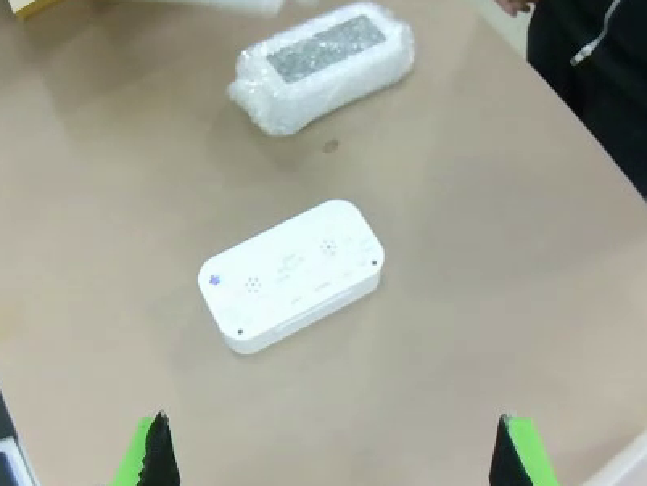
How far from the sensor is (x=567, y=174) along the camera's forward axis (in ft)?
1.73

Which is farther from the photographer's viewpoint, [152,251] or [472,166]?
[472,166]

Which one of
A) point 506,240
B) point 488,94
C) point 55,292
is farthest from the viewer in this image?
point 488,94

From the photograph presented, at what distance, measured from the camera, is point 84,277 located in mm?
474

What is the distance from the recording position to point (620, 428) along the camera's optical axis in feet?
1.42

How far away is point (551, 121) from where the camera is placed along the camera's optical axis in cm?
55.3

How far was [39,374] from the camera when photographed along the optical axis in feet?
1.44

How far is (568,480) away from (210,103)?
46.5 cm

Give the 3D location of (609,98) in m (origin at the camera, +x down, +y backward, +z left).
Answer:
(-0.178, -0.646, -0.351)

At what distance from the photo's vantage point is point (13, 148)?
0.53 m

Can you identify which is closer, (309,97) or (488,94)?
(309,97)

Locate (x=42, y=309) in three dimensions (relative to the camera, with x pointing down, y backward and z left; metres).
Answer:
(0.056, -0.461, 0.241)

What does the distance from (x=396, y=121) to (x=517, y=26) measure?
1.49m

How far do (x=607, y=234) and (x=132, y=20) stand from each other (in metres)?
0.54

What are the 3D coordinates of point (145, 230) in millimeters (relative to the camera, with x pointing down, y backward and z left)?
(-11, -492, 154)

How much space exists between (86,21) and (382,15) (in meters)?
0.33

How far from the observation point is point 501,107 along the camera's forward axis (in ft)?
1.83

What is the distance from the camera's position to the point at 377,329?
18.23 inches

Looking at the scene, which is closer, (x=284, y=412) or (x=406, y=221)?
(x=284, y=412)

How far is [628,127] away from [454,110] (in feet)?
0.89

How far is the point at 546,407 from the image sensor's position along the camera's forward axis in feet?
1.44

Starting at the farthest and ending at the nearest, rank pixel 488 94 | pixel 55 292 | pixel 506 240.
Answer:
pixel 488 94 → pixel 506 240 → pixel 55 292

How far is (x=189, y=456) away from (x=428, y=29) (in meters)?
0.48
